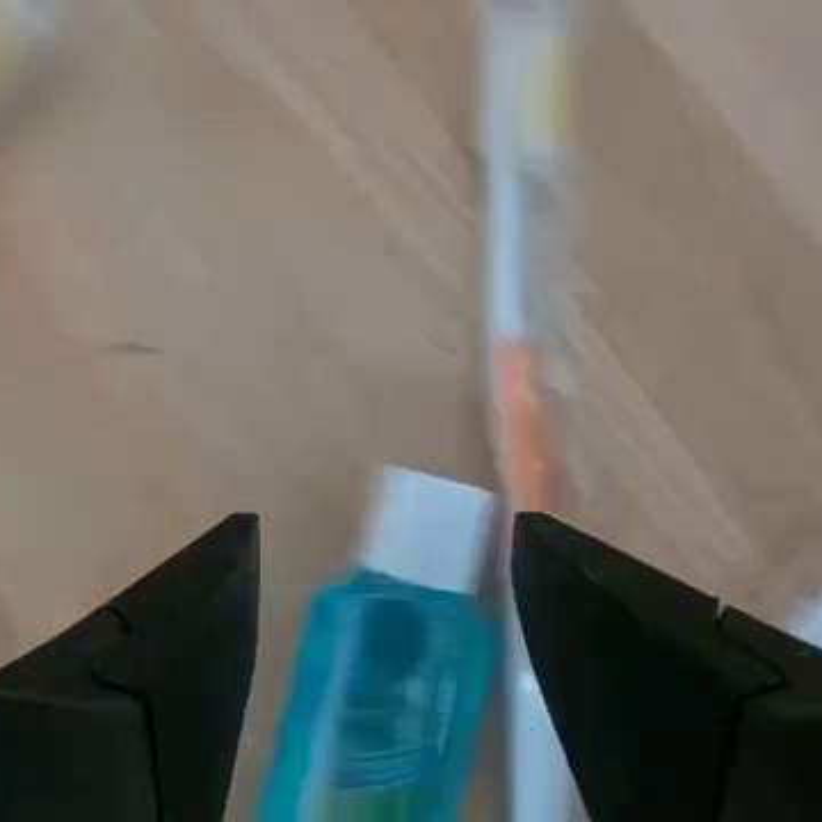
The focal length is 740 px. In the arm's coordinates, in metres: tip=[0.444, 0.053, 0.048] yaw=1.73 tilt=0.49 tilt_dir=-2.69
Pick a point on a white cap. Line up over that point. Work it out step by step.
White cap: at (425, 540)
Going straight down, the gripper lands at: (393, 531)
Offset right in the picture ≈ 0.006 m
Offset up in the picture ≈ -0.001 m
Picture right, in the arm's axes = (cos(yaw), sin(yaw)) = (cos(1.73), sin(1.73)) = (-0.159, 0.987)
Picture up, in the arm's axes = (-sin(yaw), cos(yaw)) = (-0.987, -0.159)
Move = offset right × picture right + offset up × picture up = 0.006 × (-0.159, 0.987) + (-0.001) × (-0.987, -0.159) = (0.000, 0.006) m
Target = tip + move = (0.444, 0.053) + (0.000, 0.006) = (0.444, 0.059) m
Length of the move = √(0.000² + 0.006²) = 0.006 m
Lined up already (within 0.02 m)? 0.006 < 0.02, so yes
